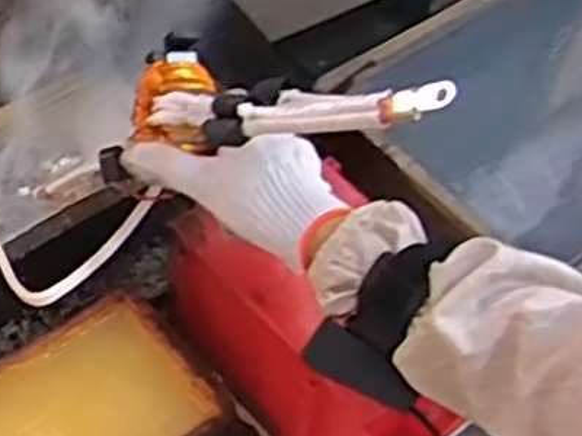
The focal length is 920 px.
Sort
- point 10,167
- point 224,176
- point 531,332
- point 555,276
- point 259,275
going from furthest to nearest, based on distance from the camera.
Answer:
point 10,167 → point 259,275 → point 224,176 → point 555,276 → point 531,332

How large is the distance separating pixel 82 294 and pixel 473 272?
0.376 meters

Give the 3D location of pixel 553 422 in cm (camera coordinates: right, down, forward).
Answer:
(12.5, 9.8, 44.5)

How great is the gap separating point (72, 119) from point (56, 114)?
0.049ft

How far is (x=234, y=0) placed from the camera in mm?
906

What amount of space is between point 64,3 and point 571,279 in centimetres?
53.0

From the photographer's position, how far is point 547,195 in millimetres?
818

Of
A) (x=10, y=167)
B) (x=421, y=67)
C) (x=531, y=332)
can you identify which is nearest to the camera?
(x=531, y=332)

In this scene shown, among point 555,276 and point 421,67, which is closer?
point 555,276

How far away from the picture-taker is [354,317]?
538 mm

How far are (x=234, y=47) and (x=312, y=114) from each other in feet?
1.460

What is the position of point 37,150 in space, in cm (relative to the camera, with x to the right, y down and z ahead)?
(-20.4, -5.4, 73.0)

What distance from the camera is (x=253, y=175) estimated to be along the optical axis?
21.94 inches

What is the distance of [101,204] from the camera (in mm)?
686

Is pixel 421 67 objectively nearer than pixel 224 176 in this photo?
No

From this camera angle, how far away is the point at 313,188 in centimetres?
57.4

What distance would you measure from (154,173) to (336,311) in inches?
5.75

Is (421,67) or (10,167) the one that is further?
(421,67)

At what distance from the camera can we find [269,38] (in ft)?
2.949

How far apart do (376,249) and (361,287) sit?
0.023 meters

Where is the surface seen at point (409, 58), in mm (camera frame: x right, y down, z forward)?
(114, -154, 928)

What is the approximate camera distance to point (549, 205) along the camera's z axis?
803 millimetres

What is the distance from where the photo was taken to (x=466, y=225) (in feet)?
2.586
